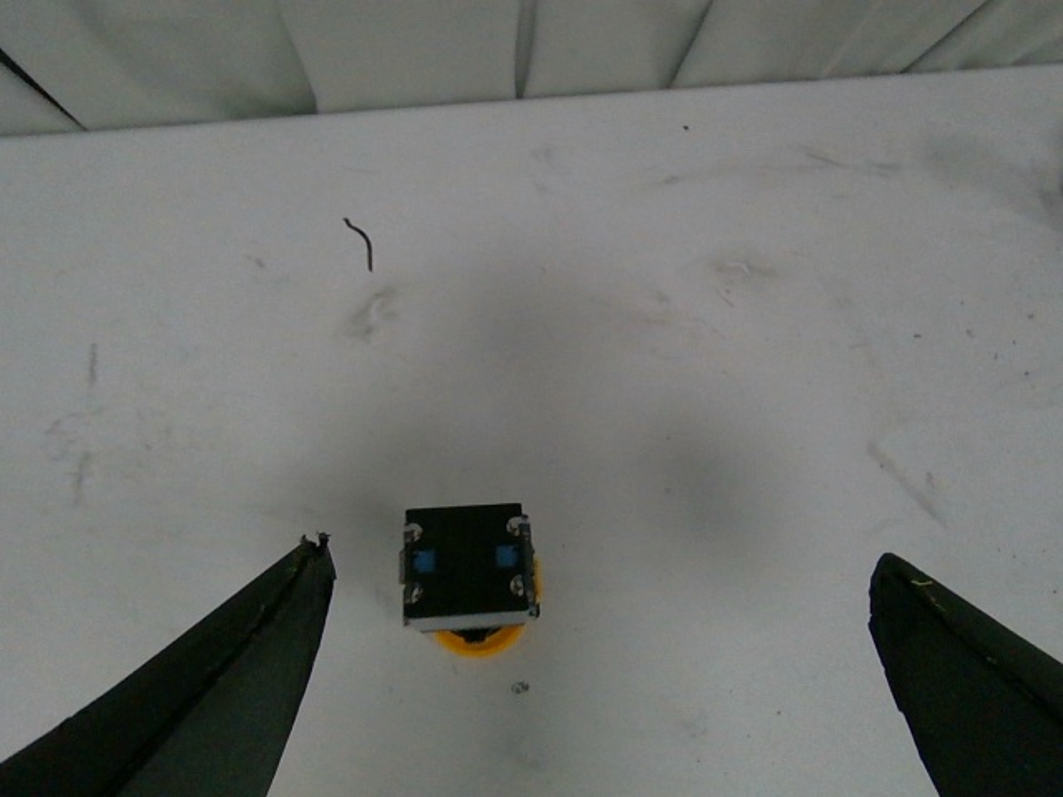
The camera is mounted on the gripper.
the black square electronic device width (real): 1.4 inches
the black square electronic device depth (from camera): 6.9 inches
